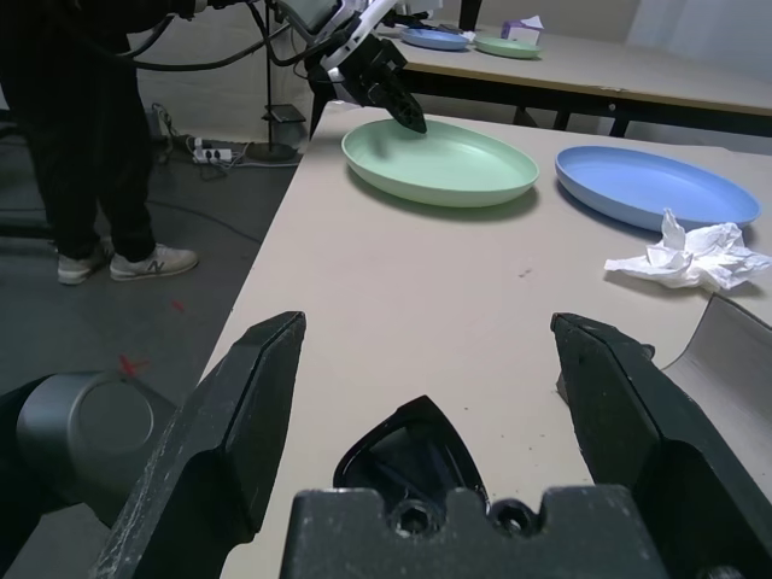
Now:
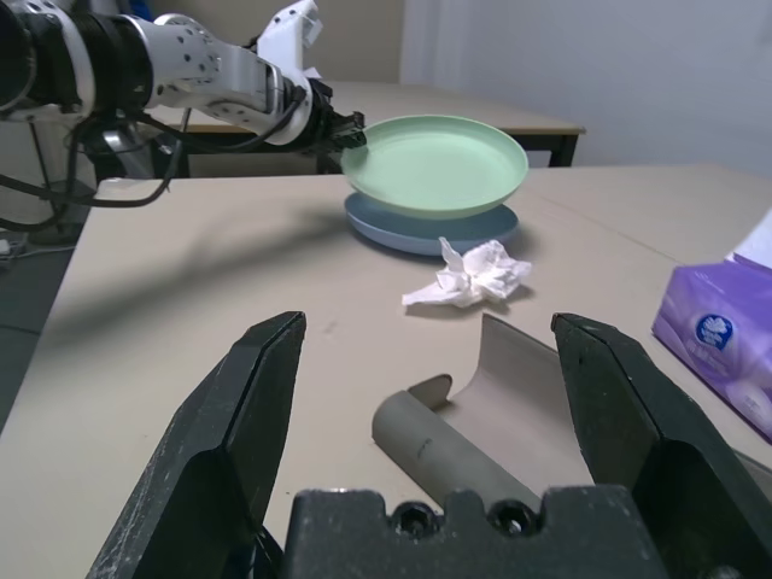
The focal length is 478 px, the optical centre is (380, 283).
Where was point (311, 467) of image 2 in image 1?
[492, 392]
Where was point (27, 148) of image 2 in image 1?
[258, 72]
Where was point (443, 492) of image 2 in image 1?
hidden
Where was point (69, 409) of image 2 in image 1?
[290, 283]
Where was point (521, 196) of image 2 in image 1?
[766, 186]
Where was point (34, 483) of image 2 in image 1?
hidden
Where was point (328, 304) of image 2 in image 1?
[525, 251]
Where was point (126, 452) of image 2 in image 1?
[332, 330]
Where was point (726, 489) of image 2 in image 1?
on the gripper
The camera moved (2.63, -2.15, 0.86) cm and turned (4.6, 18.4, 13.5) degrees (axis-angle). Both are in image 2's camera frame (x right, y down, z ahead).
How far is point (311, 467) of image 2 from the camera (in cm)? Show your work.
In image 1: (492, 392)
Lens distortion: small
With the camera's turn undone = (492, 392) rotated by (-4.6, -18.4, -13.5) degrees = (365, 418)
Parallax in x = 365 - 311 = 54 px
Pixels from centre = 365 - 380 = -15 px
Depth = (focal length * move right - pixels from centre * move ahead) / parallax = (478 * 2.63 - (-15) * 0.86) / 54 = (1257.14 - (-12.9)) / 54 = 1270.04 / 54 = 23.5 cm
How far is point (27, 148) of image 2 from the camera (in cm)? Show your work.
In image 1: (258, 72)
Lens distortion: small
With the camera's turn undone = (258, 72) rotated by (-4.6, -18.4, -13.5) degrees = (30, 144)
Parallax in y = 144 - 148 = -4 px, too small to triangulate
Estimated depth ≈ 192.3 cm
